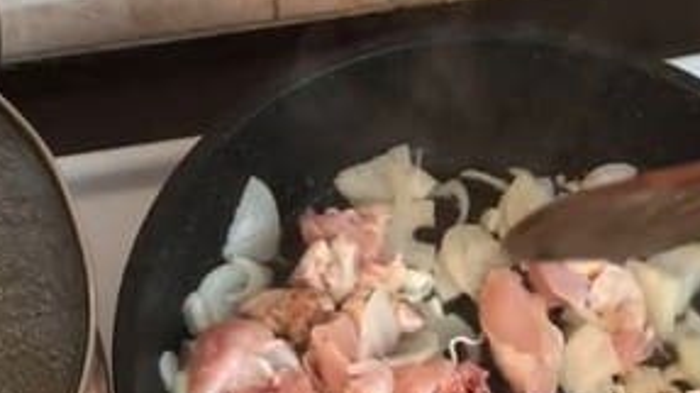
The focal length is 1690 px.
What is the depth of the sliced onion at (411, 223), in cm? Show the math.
Endpoints: (401, 198), (401, 254)
Actual size ≈ 2.9 cm
Apparent size = 254 - 198 = 56 px
Distance from the camera = focal length · actual size / apparent size = 1690 · 2.9 / 56 = 87.5 cm
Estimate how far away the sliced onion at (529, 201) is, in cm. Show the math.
Endpoints: (500, 221), (553, 182)
Actual size ≈ 3.4 cm
Apparent size = √((553 - 500)² + (221 - 182)²) = 66 px
Distance from the camera = focal length · actual size / apparent size = 1690 · 3.4 / 66 = 87.1 cm
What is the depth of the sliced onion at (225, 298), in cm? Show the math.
Endpoints: (187, 330), (269, 268)
Actual size ≈ 5.1 cm
Apparent size = √((269 - 187)² + (330 - 268)²) = 103 px
Distance from the camera = focal length · actual size / apparent size = 1690 · 5.1 / 103 = 83.7 cm
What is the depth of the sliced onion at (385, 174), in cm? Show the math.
Endpoints: (335, 189), (417, 154)
Actual size ≈ 4.7 cm
Apparent size = √((417 - 335)² + (189 - 154)²) = 89 px
Distance from the camera = focal length · actual size / apparent size = 1690 · 4.7 / 89 = 89.2 cm
